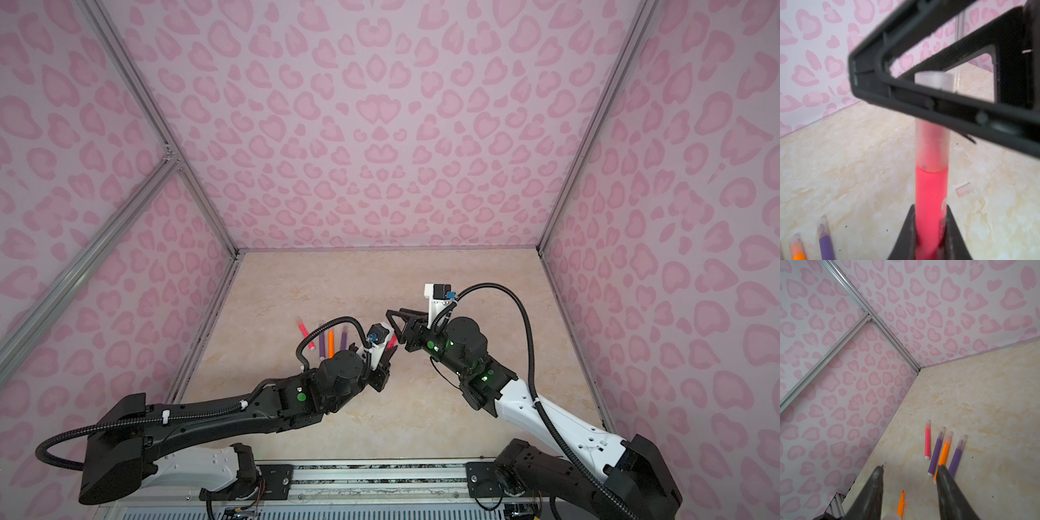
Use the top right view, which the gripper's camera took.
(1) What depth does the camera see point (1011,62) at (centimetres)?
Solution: 7.1cm
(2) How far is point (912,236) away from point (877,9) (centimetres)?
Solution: 60.1cm
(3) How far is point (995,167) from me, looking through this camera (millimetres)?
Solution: 309mm
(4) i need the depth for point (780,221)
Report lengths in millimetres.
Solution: 333mm
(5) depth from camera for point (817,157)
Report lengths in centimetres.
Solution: 43.1cm
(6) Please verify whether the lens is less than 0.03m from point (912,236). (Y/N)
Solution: N
